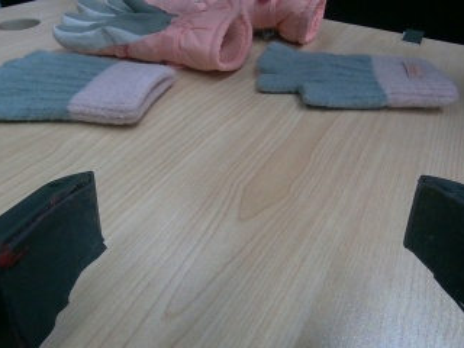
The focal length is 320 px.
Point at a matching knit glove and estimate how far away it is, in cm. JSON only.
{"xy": [122, 28], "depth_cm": 28.5}
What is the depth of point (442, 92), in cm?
24.2
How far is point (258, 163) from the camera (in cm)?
19.5
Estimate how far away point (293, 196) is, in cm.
17.4
